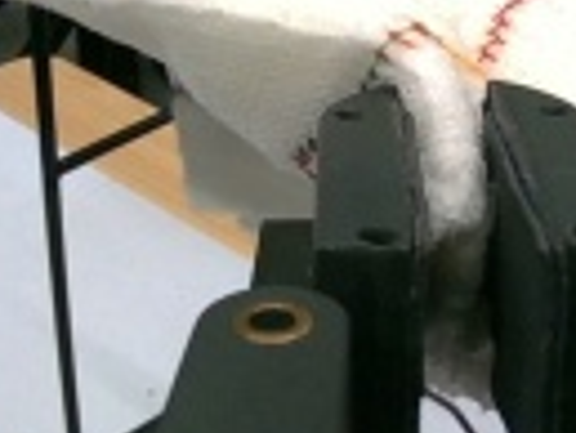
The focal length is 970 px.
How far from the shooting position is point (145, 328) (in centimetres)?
48.4

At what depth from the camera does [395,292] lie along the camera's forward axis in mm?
77

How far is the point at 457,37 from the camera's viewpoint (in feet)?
0.377

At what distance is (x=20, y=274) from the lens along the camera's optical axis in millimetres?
512

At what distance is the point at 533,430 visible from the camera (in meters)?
0.082

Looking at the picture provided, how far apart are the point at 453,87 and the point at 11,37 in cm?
206.4

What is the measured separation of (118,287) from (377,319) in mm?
440

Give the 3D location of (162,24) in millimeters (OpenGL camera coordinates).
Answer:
(-17, 27, -134)

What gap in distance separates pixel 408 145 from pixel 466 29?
2.5 cm

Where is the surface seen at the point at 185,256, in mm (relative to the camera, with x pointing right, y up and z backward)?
(-53, -20, -529)

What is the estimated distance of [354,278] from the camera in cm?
7.7

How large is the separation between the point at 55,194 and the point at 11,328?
0.815ft

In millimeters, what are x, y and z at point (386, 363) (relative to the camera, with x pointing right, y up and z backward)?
(8, -11, -79)

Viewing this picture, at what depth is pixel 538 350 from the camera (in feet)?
0.260

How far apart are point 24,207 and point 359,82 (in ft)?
1.539

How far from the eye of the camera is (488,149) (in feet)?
0.323

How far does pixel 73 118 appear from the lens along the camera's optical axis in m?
0.671
